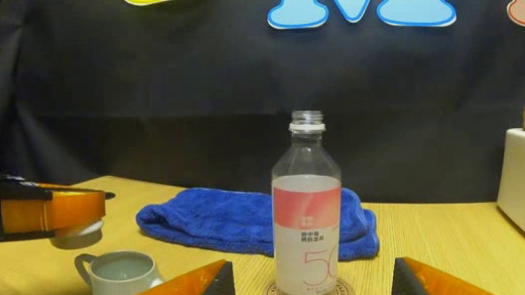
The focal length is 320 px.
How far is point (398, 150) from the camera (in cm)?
54.5
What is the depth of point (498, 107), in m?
0.503
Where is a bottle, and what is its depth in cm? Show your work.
Pixel: (304, 174)
Endpoints: (272, 208), (339, 208)
Apparent size = 339 - 272 = 67 px
True size ≈ 5.1 cm
Distance from the camera = focal length × true size / apparent size = 320 × 5.1 / 67 = 24.4 cm
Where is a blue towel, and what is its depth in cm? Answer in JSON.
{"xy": [206, 219], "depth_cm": 39.8}
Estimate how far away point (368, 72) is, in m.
0.542
